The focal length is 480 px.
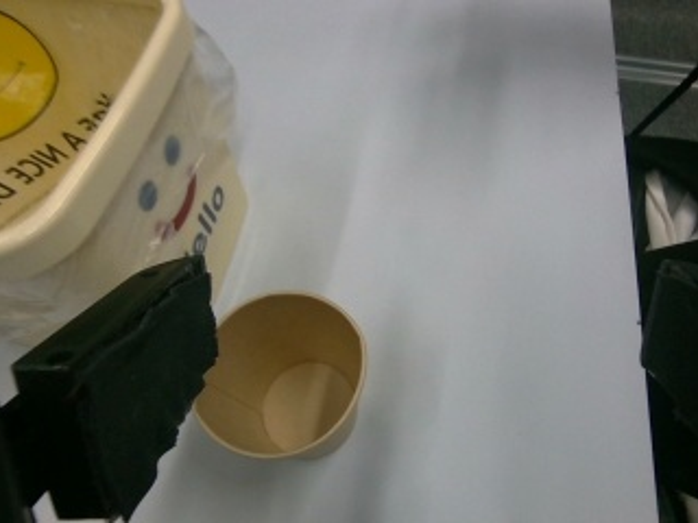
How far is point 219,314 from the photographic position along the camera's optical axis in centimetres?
30.7

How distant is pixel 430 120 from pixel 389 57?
0.082m

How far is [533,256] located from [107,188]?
245 millimetres

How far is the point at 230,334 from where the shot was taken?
22.2 centimetres

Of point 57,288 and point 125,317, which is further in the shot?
point 57,288

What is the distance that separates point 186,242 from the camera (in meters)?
0.259

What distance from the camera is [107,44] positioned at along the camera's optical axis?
0.267 m

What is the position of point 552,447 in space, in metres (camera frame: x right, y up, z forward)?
(0.111, -0.101, 0.249)

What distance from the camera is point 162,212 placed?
23.3 cm

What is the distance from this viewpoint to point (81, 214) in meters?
0.178

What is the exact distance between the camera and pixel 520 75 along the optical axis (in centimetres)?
38.6

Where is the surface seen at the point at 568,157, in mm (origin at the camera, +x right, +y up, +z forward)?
(163, 77, 340)

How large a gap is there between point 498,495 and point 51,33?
13.73 inches

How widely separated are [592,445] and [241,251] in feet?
0.804

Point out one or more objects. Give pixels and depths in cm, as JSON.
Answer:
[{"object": "cup", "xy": [286, 378], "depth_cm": 28.1}]

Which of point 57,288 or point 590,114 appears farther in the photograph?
point 590,114

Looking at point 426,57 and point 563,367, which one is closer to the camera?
point 563,367

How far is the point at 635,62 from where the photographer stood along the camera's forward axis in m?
1.264
